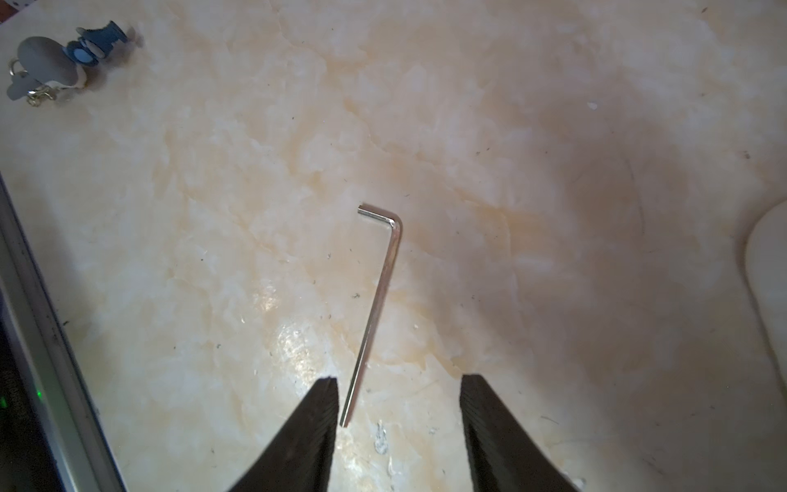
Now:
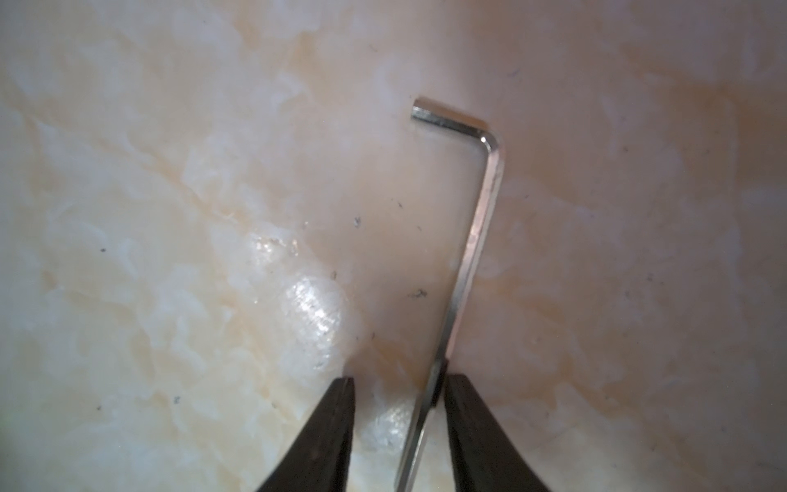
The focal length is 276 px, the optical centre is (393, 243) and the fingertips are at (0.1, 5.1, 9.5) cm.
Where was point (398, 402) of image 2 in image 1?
[339, 358]
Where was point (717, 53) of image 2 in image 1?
[496, 195]
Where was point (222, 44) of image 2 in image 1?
[279, 173]
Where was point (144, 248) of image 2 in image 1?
[222, 260]
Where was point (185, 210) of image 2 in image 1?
[247, 244]
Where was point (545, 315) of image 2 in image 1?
[419, 313]
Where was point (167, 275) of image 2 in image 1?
[230, 275]
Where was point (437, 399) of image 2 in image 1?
[362, 359]
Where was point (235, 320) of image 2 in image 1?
[260, 302]
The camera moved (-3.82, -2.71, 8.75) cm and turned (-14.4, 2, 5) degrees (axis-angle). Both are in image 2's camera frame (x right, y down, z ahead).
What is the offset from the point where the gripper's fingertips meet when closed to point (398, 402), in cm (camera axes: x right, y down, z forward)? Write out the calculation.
In image 1: (339, 358)
Lens distortion: small
Corrected for the turn = (339, 358) rotated by (14.4, -2, -5) degrees = (340, 288)
Shift in y = 288 - 402 = -114 px
Pixels from centre = 288 - 243 = 45 px
Depth = (focal length × move down - pixels from centre × move ahead) / shift = (276 × (-2.71) - 45 × 8.75) / (-114) = (-747.96 - 393.75) / (-114) = -1141.71 / (-114) = 10.0 cm
Right of the camera ≈ 0.2 cm
Down from the camera ≈ 5.4 cm
Offset = (right, down, depth) - fingertips = (0.2, 5.4, 10.0) - (0.1, 5.1, 9.5) = (0.1, 0.3, 0.5) cm
Between the fingers? yes
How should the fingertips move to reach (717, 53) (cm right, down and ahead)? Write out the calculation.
In image 1: (496, 195)
Lens distortion: small
Corrected for the turn = (496, 195) rotated by (14.4, -2, -5) degrees = (485, 110)
Shift in x = 485 - 717 = -232 px
Pixels from centre = 485 - 393 = 92 px
Depth = (focal length × move right - pixels from centre × move ahead) / shift = (276 × (-3.82) - 92 × 8.75) / (-232) = (-1054.32 - 805) / (-232) = -1859.32 / (-232) = 8.0 cm
Right of the camera ≈ 9.5 cm
Down from the camera ≈ -5.2 cm
Offset = (right, down, depth) - fingertips = (9.5, -5.2, 8.0) - (0.1, 5.1, 9.5) = (9.4, -10.3, -1.5) cm
Between the fingers? no
